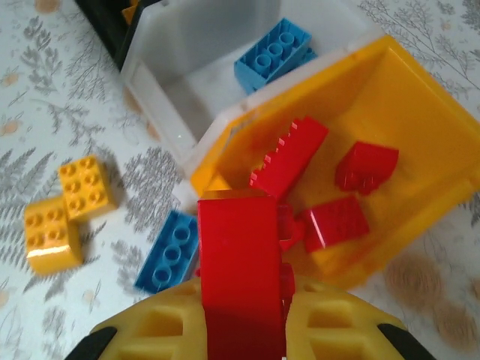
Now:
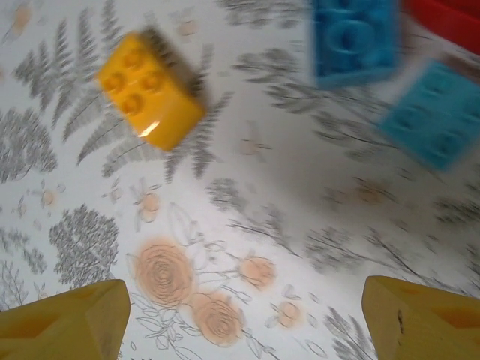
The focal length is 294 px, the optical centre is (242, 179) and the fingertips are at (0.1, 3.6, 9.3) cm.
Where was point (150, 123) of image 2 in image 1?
[37, 254]
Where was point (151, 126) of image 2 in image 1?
[35, 253]
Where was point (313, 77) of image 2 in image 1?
[134, 283]
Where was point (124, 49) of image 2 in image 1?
[53, 204]
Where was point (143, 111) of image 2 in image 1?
[38, 246]
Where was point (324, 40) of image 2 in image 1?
[153, 269]
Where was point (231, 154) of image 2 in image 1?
[76, 294]
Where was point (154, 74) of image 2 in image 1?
[60, 230]
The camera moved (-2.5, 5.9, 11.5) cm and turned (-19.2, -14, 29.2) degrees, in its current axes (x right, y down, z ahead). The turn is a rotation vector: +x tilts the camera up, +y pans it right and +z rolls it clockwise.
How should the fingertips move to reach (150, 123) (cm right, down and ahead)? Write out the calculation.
Same point in image 1: (37, 254)
Lens distortion: small
Corrected for the turn = (37, 254) rotated by (19.2, 14, -29.2) degrees = (165, 214)
Disparity in y = 214 - 123 = 91 px
Pixels from centre = 214 - 179 = 35 px
Depth = (focal length * move down - pixels from centre * move ahead) / disparity = (294 * 5.9 - 35 * 11.5) / 91 = (1734.6 - 402.5) / 91 = 1332.1 / 91 = 14.6 cm
Right of the camera = (x - centre x) * depth / focal length = (150 - 242) * 14.6 / 294 = -4.6 cm
Down from the camera = (y - centre y) * depth / focal length = (123 - 179) * 14.6 / 294 = -2.8 cm
Offset = (right, down, depth) - fingertips = (-4.6, -2.8, 14.6) - (0.1, 3.6, 9.3) = (-4.7, -6.4, 5.3) cm
Would the fingertips close on that exact spot? no
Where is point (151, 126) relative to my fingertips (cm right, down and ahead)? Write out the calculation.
Same point in image 1: (35, 253)
Lens distortion: small
Corrected for the turn = (35, 253) rotated by (19.2, 14, -29.2) degrees = (163, 214)
Disparity in y = 214 - 126 = 88 px
Pixels from centre = 214 - 179 = 35 px
Depth = (focal length * move down - pixels from centre * move ahead) / disparity = (294 * 5.9 - 35 * 11.5) / 88 = (1734.6 - 402.5) / 88 = 1332.1 / 88 = 15.1 cm
Right of the camera = (x - centre x) * depth / focal length = (151 - 242) * 15.1 / 294 = -4.7 cm
Down from the camera = (y - centre y) * depth / focal length = (126 - 179) * 15.1 / 294 = -2.7 cm
Offset = (right, down, depth) - fingertips = (-4.7, -2.7, 15.1) - (0.1, 3.6, 9.3) = (-4.8, -6.3, 5.8) cm
Would the fingertips close on that exact spot? no
